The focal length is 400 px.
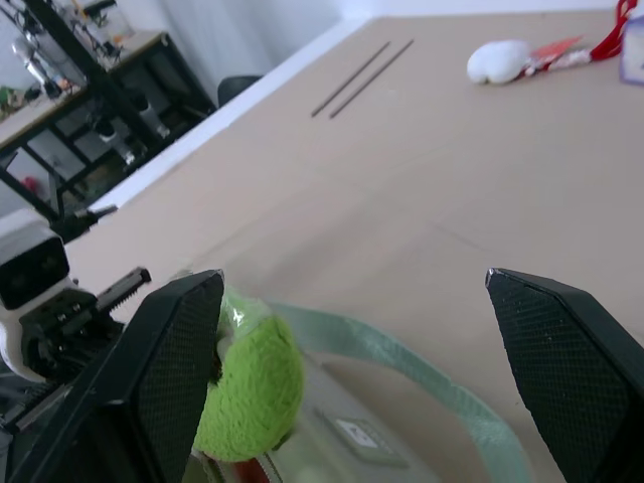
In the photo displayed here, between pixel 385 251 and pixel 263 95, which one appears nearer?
pixel 385 251

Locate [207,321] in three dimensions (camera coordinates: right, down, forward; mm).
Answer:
(-24, 18, 88)

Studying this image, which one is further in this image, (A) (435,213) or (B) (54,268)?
(A) (435,213)

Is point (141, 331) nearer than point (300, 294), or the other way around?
point (141, 331)

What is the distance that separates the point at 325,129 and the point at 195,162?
258 mm

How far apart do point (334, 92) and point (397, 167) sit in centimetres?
26.3

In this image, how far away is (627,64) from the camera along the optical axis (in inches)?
14.89

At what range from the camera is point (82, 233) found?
0.888 ft

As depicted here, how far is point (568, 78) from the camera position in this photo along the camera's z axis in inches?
15.93

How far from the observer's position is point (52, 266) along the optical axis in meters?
0.229

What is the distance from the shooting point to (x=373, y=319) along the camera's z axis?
0.313 metres

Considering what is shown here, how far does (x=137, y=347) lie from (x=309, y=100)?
2.111 ft

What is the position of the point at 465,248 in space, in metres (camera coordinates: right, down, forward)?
(0.122, 0.006, 0.324)

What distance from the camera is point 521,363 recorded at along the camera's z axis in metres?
0.087

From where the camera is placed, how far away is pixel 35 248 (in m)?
0.215

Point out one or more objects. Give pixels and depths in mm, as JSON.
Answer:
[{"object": "keychain", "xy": [248, 387], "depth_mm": 104}]

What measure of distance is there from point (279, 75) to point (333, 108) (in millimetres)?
265

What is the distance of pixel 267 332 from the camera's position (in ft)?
0.348
